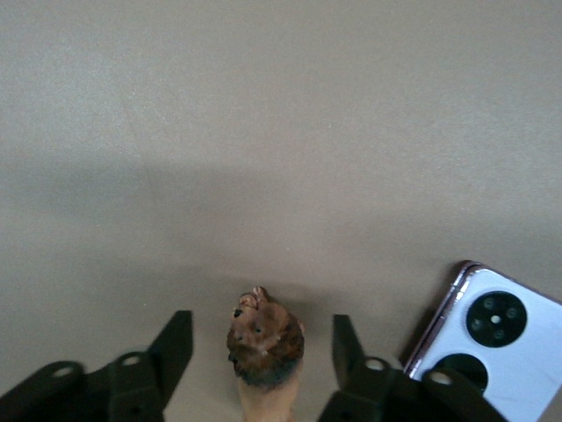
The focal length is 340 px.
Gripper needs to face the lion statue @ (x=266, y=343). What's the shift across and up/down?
3 millimeters to the right and 11 millimeters up

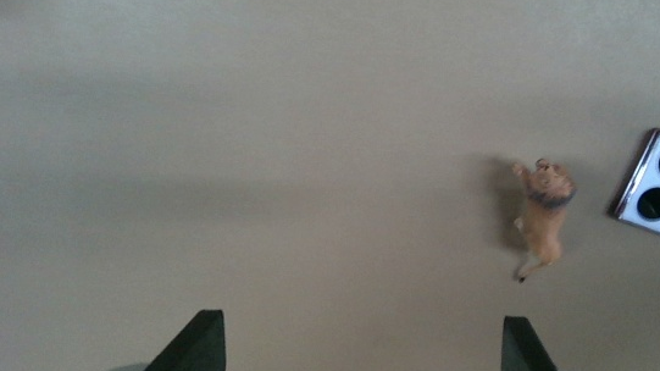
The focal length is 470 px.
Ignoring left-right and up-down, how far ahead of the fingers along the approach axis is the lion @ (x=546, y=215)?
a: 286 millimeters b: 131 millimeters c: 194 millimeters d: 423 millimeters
c

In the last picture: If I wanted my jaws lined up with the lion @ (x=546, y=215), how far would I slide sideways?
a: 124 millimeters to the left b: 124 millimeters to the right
b

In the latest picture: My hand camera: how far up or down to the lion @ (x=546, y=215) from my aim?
7 millimeters up

